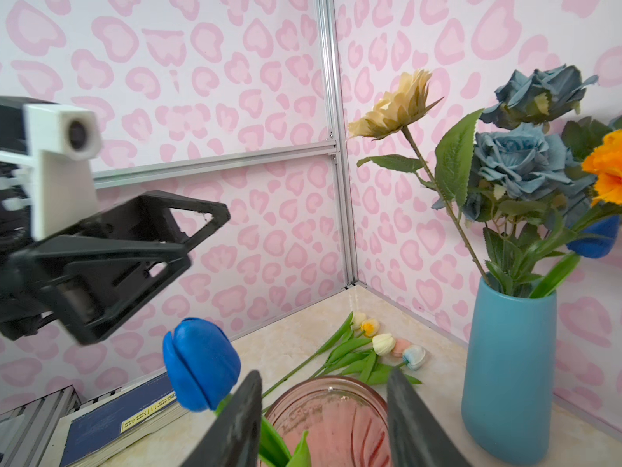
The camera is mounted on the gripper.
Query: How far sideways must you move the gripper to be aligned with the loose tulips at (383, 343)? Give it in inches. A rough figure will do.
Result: 5 inches right.
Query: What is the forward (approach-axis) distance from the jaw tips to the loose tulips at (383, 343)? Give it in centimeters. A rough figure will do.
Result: 29 centimeters.
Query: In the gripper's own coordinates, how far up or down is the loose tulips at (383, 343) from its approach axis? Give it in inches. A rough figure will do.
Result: 12 inches down.
